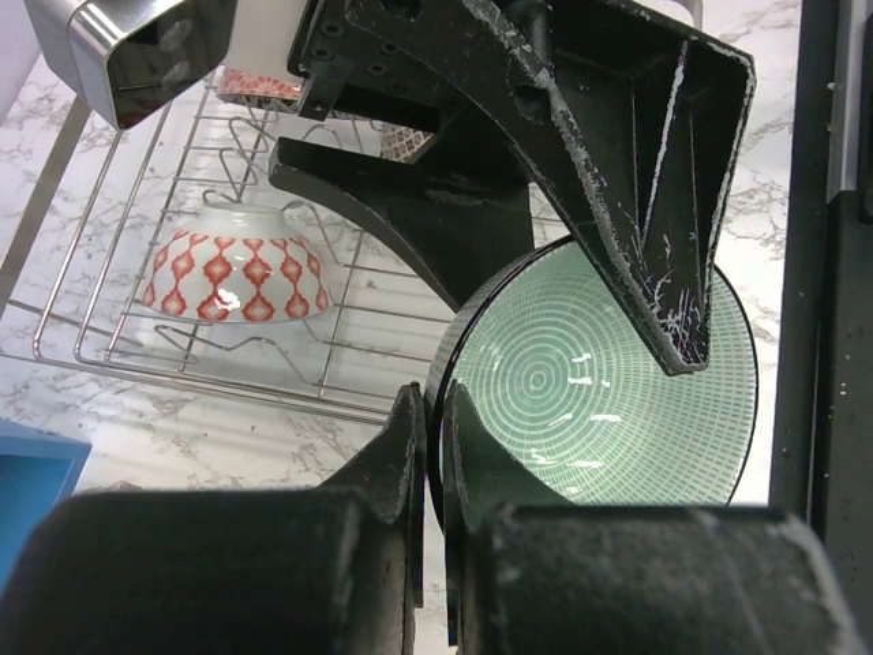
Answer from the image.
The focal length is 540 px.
L/R offset to the rack at 337,365 from the tips? Reply in plain English.
Answer:
About 8 centimetres to the left, I think.
By how much should the gripper move forward to bring its tips level with the rack at 337,365? Reply in plain English.
Answer:
15 centimetres forward.
How far laterally do the gripper fingers have to travel to be aligned with the red-patterned bowl at 232,266? Reply in plain English.
Answer:
11 centimetres to the left, more or less.
